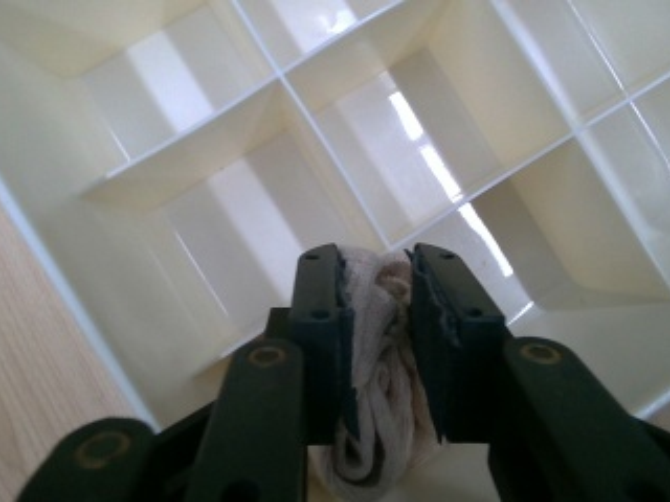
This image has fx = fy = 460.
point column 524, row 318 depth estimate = 0.175 m
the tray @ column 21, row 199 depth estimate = 0.095 m
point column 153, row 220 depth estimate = 0.165 m
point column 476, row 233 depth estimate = 0.175 m
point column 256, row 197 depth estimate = 0.172 m
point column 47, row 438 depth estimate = 0.168 m
